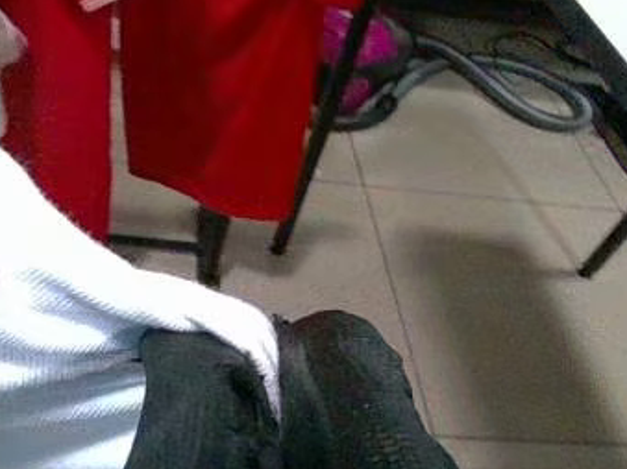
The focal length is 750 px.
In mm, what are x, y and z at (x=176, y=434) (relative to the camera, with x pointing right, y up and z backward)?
(-12, -18, -65)

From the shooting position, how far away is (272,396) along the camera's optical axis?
78 mm

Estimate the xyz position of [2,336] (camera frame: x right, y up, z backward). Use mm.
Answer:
(-36, -12, -81)

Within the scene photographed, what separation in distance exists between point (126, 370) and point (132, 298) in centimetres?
1.1

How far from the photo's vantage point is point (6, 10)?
713mm

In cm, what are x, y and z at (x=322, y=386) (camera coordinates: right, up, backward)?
(0.1, -1.5, -7.4)

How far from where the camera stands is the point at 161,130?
0.871 m

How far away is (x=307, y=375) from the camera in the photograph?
7.6cm

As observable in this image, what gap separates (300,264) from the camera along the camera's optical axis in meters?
1.192

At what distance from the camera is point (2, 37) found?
69.6cm

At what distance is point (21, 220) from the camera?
0.081 meters

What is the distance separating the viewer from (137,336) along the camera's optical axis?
3.26 inches

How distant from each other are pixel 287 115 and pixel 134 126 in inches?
7.34

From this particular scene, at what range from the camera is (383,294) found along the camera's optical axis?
3.885 ft
